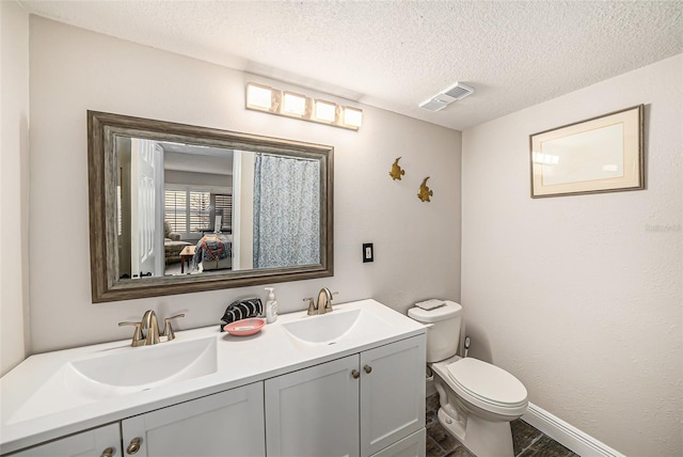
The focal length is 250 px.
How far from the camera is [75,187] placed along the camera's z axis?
41.5 inches

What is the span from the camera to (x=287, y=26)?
1.05 meters

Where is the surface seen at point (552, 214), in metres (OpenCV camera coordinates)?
(1.41, -0.10, 1.65)

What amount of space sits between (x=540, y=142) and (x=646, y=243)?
82 cm

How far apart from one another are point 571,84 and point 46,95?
2.64m

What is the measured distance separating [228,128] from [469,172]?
1926 millimetres

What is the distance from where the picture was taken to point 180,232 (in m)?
1.23

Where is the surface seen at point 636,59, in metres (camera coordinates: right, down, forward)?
(1.48, -0.85, 1.23)

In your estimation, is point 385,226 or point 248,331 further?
point 385,226

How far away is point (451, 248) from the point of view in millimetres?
2189

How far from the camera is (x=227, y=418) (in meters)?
0.88

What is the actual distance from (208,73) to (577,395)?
9.40 feet

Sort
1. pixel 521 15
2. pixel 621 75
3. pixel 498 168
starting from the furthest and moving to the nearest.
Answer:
pixel 498 168 > pixel 621 75 > pixel 521 15

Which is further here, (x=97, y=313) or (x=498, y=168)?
(x=498, y=168)

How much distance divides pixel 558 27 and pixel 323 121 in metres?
1.16

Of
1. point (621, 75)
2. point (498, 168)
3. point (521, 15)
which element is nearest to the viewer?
point (521, 15)

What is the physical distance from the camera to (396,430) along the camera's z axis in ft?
4.13

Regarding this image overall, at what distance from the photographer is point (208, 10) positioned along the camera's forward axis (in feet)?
3.21

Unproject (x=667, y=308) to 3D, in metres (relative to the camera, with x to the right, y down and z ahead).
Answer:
(1.64, 0.40, 1.24)

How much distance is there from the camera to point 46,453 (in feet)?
2.23

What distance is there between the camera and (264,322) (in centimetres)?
129

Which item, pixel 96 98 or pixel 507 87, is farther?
pixel 507 87

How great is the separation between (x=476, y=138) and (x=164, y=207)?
2303 millimetres
